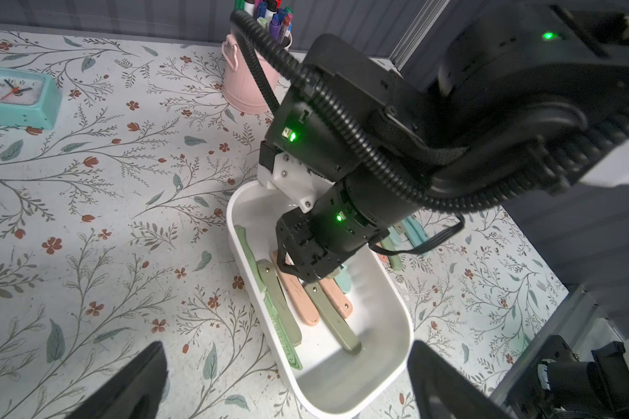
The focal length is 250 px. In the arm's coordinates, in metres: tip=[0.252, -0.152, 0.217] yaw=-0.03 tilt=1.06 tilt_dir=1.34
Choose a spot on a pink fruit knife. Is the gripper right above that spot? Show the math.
Pink fruit knife: at (298, 298)
Where the gripper would land: (219, 369)
Error right in the image ≈ 0.085 m
Error up in the image ≈ 0.073 m
Image right, in the arm's axes = (cos(yaw), sin(yaw)) = (cos(-0.03), sin(-0.03)) = (1.000, -0.030)
Image up, in the arm's axes = (-sin(yaw), cos(yaw)) = (0.030, 1.000)
Move = error right × image right + error up × image up = 0.085 × (1.000, -0.030) + 0.073 × (0.030, 1.000) = (0.087, 0.070) m
New position = tip + move = (0.252, -0.152) + (0.087, 0.070) = (0.339, -0.082) m
Distance to move = √(0.087² + 0.070²) = 0.112 m
Lined up (within 0.02 m)? 0.112 ≥ 0.02, so no
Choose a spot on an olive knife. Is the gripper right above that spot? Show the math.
Olive knife: at (270, 277)
Where the gripper would land: (219, 369)
Error right in the image ≈ 0.048 m
Error up in the image ≈ 0.093 m
Image right, in the arm's axes = (cos(yaw), sin(yaw)) = (cos(-0.03), sin(-0.03)) = (1.000, -0.030)
Image up, in the arm's axes = (-sin(yaw), cos(yaw)) = (0.030, 1.000)
Move = error right × image right + error up × image up = 0.048 × (1.000, -0.030) + 0.093 × (0.030, 1.000) = (0.051, 0.092) m
New position = tip + move = (0.252, -0.152) + (0.051, 0.092) = (0.303, -0.060) m
Distance to move = √(0.051² + 0.092²) = 0.105 m
Lined up (within 0.02 m)? 0.105 ≥ 0.02, so no
